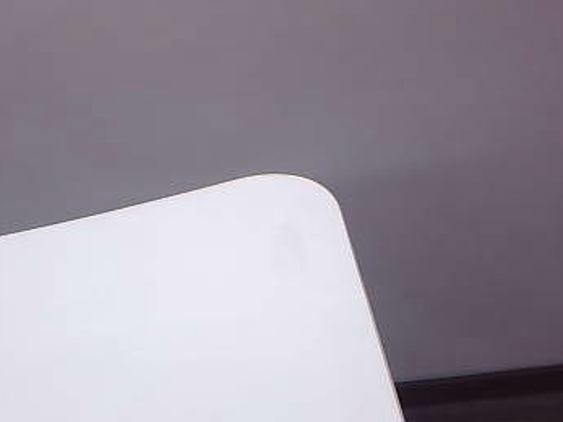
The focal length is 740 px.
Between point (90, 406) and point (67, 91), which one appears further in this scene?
point (67, 91)

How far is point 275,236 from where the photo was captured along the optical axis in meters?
0.442

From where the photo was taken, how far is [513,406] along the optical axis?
122.9 cm

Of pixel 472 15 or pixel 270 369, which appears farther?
pixel 472 15

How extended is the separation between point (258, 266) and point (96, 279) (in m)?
0.097

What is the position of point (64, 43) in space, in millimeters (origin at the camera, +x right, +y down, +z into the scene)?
(-212, -164, 709)

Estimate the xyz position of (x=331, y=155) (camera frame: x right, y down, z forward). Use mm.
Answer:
(56, -62, 835)

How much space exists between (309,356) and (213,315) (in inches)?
2.35

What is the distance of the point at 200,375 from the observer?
0.362 meters

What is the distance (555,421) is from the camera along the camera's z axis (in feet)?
3.948

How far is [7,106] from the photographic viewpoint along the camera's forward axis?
29.31 inches

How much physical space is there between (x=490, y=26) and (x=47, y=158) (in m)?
0.478

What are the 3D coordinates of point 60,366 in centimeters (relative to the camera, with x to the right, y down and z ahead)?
(-11.5, 8.1, 37.5)

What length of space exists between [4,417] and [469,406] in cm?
101.1

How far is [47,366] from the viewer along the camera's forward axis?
1.231ft

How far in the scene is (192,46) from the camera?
28.79 inches

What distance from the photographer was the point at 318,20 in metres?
0.733

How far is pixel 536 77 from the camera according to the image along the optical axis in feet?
2.635

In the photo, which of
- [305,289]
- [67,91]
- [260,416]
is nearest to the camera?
[260,416]

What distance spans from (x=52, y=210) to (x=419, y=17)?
450 mm

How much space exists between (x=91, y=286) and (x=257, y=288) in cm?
9.8

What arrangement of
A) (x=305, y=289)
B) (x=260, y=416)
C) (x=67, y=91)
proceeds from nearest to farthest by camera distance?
(x=260, y=416), (x=305, y=289), (x=67, y=91)

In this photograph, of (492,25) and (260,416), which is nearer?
(260,416)
